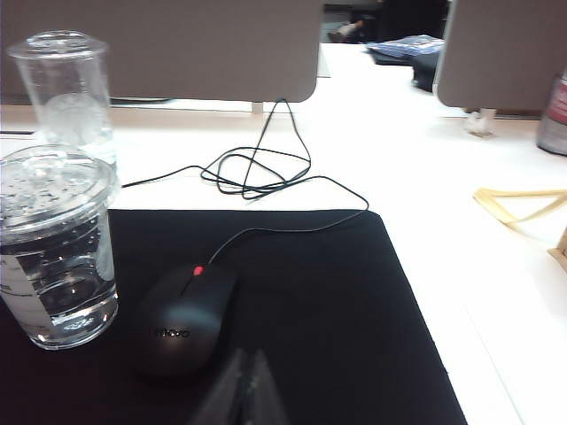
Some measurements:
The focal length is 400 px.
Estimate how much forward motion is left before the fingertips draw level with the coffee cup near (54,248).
Close to 4.5 in.

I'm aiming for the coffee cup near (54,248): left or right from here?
I'd say left.

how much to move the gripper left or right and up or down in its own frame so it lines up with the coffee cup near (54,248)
Go 4.8 in to the left and 2.1 in down.

